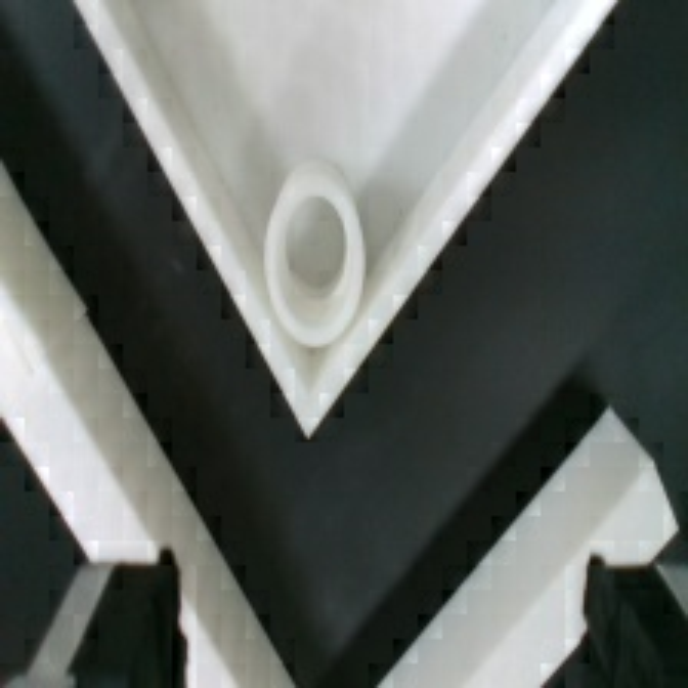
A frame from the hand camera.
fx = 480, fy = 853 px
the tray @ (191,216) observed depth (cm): 15.3
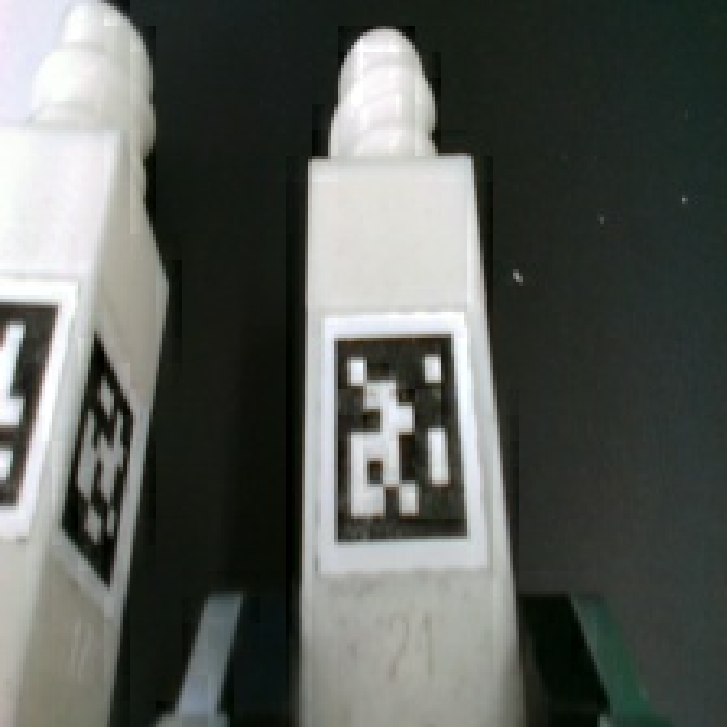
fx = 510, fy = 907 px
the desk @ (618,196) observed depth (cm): 13.4
